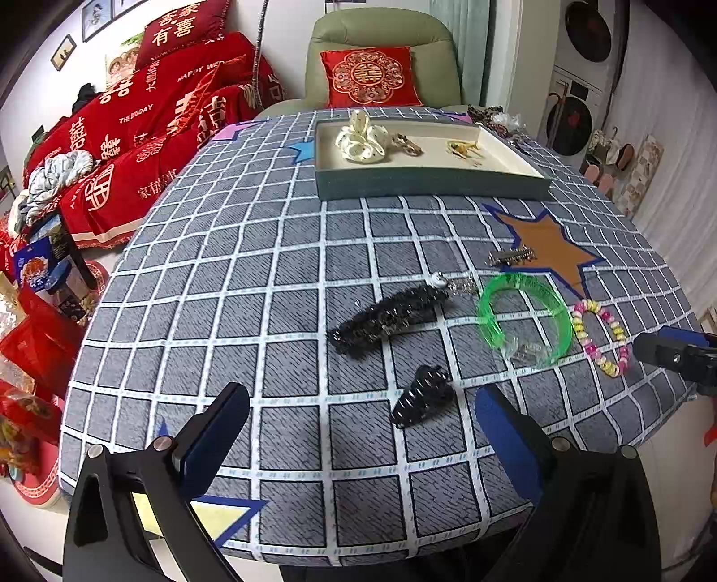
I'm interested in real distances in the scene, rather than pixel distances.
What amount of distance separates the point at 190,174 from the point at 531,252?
1.562 feet

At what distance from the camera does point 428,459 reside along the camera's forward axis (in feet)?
0.42

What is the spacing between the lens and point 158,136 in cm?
95.7

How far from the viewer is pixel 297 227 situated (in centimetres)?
23.9

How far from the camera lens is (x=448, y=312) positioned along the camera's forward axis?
183mm

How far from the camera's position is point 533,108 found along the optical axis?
0.95m

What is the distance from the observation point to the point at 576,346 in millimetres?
163

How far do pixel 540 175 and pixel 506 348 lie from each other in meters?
0.28

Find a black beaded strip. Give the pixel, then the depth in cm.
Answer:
(388,318), 17.1 cm

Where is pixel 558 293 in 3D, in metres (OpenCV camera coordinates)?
(0.169, -0.011, 0.193)

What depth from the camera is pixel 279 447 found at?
0.13 metres

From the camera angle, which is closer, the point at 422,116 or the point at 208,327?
the point at 208,327

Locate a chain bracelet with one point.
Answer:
(408,144)

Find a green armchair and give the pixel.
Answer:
[381,28]

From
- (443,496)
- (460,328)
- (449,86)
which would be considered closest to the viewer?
(443,496)

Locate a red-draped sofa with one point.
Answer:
(148, 117)

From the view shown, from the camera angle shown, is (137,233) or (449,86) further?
(449,86)

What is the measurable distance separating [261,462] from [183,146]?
1217 millimetres

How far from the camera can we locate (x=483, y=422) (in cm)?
9.7

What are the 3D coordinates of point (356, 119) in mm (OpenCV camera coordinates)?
(-7, -259, 319)

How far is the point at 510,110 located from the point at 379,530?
1587 mm

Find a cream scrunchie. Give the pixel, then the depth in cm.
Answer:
[361,141], 31.6 cm

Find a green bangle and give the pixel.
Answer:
[524,320]
